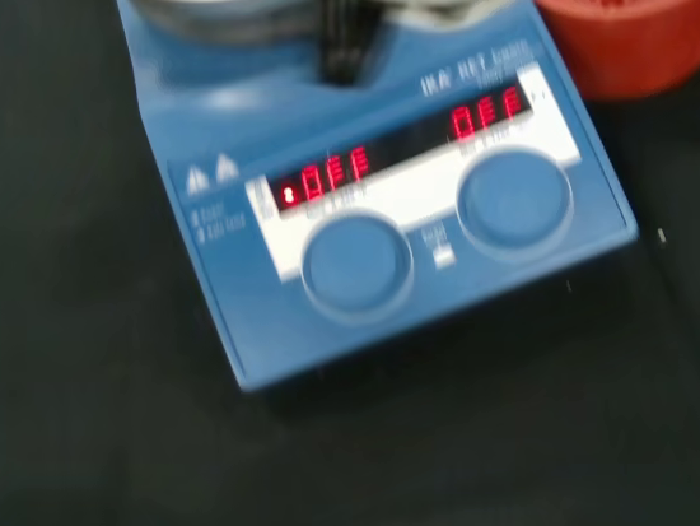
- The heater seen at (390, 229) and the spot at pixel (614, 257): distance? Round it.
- approx 0.09m
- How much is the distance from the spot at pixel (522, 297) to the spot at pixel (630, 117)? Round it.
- About 0.10m, straight-line.
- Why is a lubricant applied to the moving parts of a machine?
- A lubricant reduces friction and wear between the moving parts.
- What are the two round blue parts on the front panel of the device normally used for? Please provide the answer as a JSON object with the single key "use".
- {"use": "adjusting the settings of the device"}
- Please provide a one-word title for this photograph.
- Laboratory
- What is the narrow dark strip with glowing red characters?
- A digital display
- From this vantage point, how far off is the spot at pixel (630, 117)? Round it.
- 0.33m.
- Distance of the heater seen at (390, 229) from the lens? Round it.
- Roughly 0.28m from the viewpoint.
